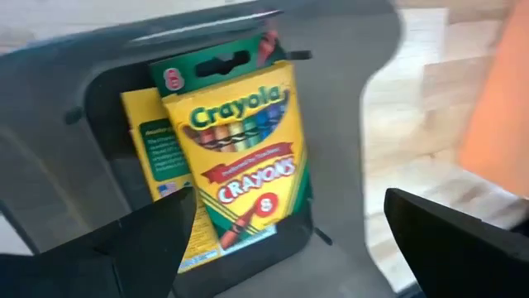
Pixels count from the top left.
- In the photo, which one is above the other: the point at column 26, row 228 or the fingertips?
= the fingertips
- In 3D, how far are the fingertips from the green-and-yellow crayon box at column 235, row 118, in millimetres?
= 62
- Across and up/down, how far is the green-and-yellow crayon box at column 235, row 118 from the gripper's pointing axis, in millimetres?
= 28 left and 21 up
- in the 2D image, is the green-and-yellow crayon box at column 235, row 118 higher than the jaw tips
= yes
